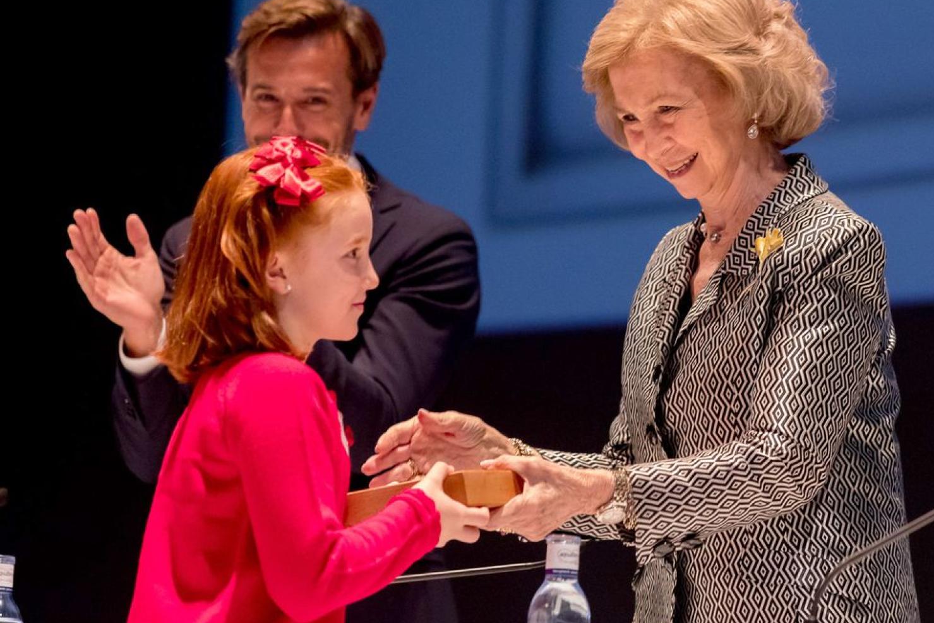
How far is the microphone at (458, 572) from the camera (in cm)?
661.8
